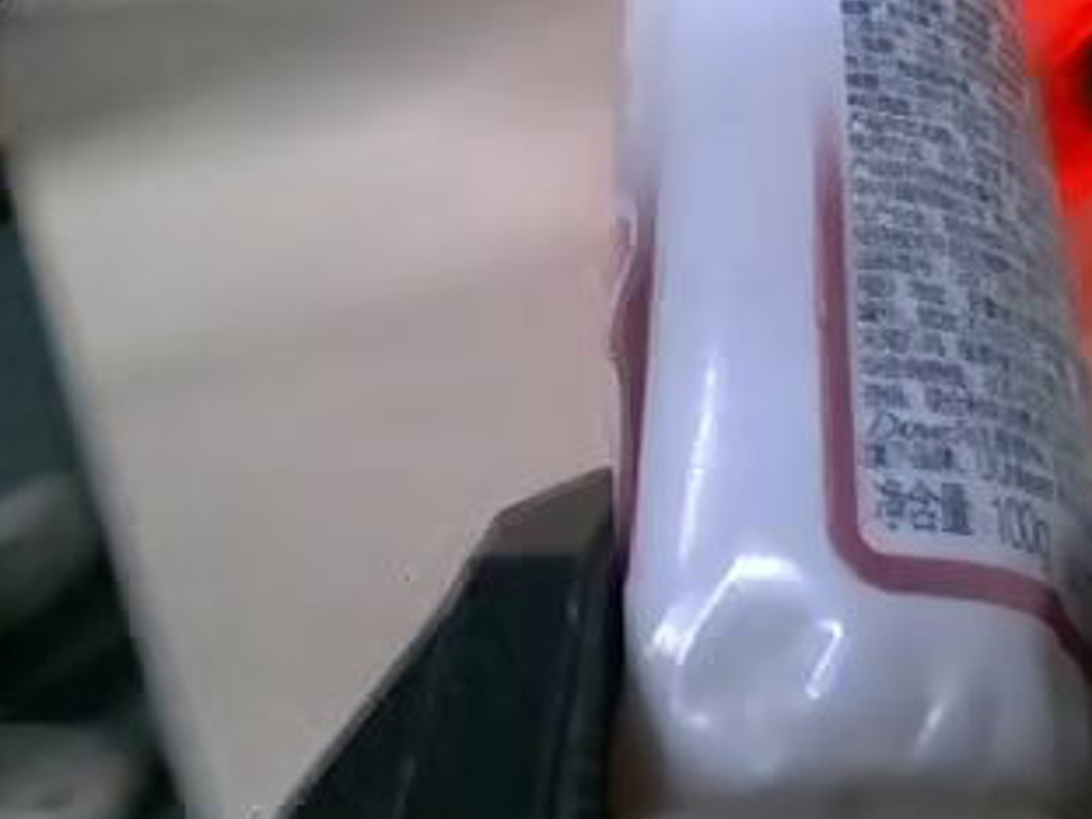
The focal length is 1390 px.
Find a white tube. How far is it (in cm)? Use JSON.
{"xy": [834, 309], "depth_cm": 7.9}
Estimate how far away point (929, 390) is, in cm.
7.6
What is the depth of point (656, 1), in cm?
11.0
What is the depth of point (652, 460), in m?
0.080
